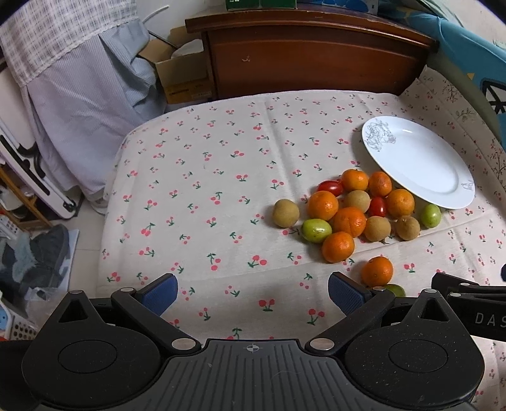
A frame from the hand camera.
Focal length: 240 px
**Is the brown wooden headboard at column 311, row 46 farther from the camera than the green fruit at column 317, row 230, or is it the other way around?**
Looks like the brown wooden headboard.

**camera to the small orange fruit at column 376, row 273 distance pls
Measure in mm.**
The small orange fruit at column 376, row 273 sits about 185 mm away.

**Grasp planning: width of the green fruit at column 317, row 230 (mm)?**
I'd estimate 30 mm.

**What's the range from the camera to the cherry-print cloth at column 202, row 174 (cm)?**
Roughly 29.3 cm.

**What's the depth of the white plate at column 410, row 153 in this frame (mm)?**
Its depth is about 295 mm.

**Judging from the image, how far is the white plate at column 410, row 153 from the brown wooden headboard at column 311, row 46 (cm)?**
I get 25.4 cm.

